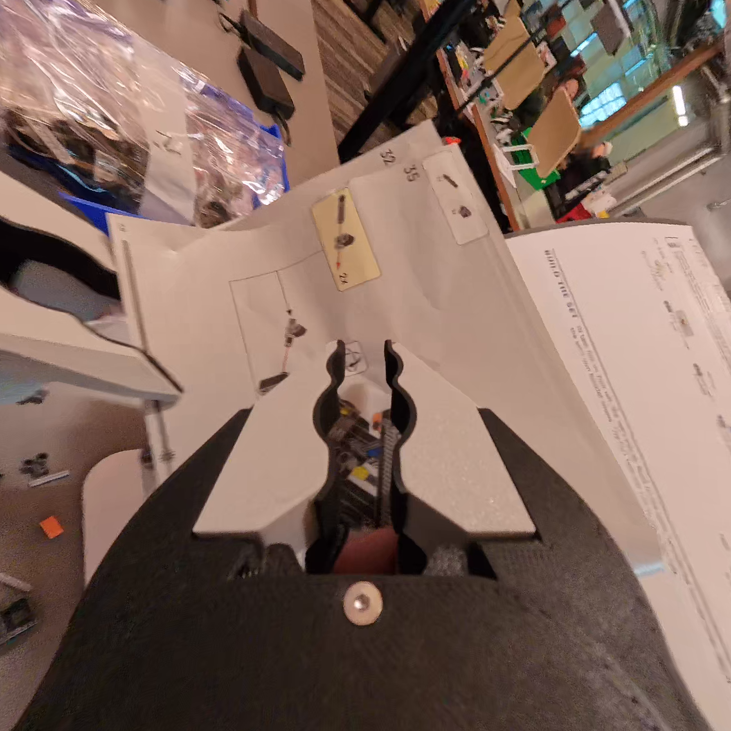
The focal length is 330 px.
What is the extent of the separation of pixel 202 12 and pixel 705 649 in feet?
3.18

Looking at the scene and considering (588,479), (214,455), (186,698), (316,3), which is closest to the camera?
(186,698)

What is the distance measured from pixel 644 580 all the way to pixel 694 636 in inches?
1.47

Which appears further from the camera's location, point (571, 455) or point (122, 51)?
point (122, 51)

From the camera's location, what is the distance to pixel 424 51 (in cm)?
72.2

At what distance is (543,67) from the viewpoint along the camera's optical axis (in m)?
1.77

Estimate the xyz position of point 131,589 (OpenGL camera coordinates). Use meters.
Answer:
(-0.038, -0.037, -0.053)

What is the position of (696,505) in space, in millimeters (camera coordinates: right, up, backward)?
(183, -78, -179)

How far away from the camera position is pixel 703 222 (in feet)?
16.41

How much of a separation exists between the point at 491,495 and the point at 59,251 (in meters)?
0.19

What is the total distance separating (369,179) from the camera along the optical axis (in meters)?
0.18

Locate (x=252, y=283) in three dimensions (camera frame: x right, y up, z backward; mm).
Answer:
(-63, 45, -185)

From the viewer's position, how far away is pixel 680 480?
7.08 inches

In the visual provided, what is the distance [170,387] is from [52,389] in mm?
226

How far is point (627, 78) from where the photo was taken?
490.9 centimetres

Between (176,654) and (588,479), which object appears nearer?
(176,654)

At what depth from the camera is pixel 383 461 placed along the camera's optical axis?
5.74 inches

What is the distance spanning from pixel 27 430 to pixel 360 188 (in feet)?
1.04

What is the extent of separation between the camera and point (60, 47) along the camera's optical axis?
27.1 centimetres

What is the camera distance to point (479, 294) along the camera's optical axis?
160mm

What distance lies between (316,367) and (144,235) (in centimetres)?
13.0

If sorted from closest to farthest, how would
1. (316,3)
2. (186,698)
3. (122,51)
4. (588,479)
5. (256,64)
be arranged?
1. (186,698)
2. (588,479)
3. (122,51)
4. (256,64)
5. (316,3)
